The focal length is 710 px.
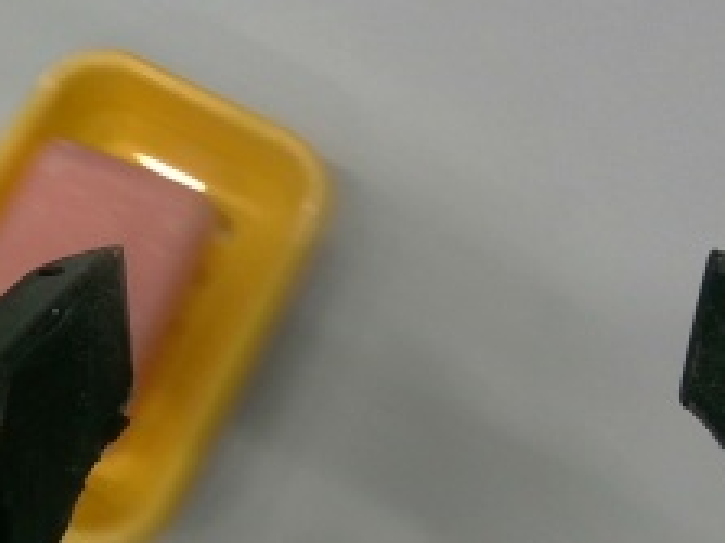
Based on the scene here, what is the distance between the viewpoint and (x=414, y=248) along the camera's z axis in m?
0.245

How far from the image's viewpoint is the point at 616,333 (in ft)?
0.819

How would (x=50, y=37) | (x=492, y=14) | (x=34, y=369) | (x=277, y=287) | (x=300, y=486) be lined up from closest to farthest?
1. (x=34, y=369)
2. (x=277, y=287)
3. (x=300, y=486)
4. (x=50, y=37)
5. (x=492, y=14)

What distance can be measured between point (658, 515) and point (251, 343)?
146 mm

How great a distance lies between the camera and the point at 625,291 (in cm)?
25.5

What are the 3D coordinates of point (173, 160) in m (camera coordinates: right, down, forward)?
(-0.061, -0.036, 0.226)

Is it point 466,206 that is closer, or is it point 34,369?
point 34,369

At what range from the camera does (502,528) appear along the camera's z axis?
0.738ft

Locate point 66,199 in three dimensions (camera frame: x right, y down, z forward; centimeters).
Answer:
(-8.0, -1.9, 18.8)

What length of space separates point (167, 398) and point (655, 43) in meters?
0.233

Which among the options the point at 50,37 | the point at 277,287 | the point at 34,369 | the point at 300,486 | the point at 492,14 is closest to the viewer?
the point at 34,369

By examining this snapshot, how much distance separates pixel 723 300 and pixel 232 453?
162 mm

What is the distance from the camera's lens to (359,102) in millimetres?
258

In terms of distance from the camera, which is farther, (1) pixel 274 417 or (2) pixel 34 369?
(1) pixel 274 417

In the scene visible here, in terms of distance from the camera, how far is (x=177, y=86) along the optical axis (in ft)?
0.680

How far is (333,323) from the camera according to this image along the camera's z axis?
0.765 ft

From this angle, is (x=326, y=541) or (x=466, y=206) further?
(x=466, y=206)

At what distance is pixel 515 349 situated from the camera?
0.242 m

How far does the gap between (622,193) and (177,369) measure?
0.172 meters

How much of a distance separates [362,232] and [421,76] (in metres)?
0.067

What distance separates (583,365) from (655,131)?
100 mm

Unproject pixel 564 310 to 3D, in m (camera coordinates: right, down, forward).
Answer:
(0.070, 0.013, 0.249)

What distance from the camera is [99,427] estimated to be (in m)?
0.086
